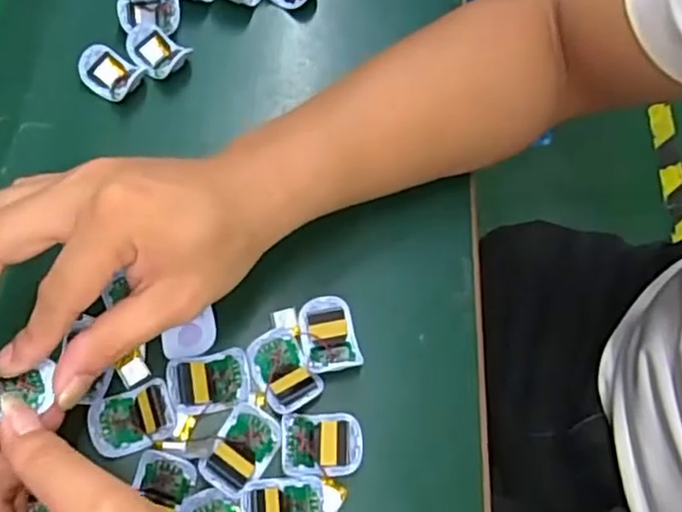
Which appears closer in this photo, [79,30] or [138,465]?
[138,465]

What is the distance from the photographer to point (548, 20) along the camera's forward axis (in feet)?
1.232

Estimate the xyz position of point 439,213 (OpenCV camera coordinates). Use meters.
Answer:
(0.060, -0.027, 0.405)

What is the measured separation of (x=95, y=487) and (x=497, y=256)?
15.65 inches

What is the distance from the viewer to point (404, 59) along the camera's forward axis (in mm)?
378

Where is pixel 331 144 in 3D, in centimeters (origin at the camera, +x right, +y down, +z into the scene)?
(-0.6, -5.9, 33.8)

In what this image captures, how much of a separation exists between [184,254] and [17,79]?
0.726ft

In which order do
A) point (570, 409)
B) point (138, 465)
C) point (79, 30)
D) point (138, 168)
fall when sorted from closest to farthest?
point (138, 168) < point (138, 465) < point (79, 30) < point (570, 409)

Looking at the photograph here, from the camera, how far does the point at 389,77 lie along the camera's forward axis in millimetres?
369

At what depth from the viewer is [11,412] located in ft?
0.862

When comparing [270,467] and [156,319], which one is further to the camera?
[270,467]

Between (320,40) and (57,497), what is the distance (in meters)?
0.330

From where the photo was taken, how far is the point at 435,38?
38.4 cm

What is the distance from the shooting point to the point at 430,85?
0.361m

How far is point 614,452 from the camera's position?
1.517ft

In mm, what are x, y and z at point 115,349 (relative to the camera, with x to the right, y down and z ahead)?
(-99, 40, 281)

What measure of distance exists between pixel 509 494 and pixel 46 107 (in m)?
0.428

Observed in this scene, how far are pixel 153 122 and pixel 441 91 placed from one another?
190mm

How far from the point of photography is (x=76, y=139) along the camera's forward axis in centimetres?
40.7

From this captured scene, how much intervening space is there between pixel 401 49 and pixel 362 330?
0.172 meters

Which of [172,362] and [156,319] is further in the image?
[172,362]

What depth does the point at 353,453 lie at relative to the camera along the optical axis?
0.345 metres

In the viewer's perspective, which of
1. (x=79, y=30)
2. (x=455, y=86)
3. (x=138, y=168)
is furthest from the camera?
(x=79, y=30)
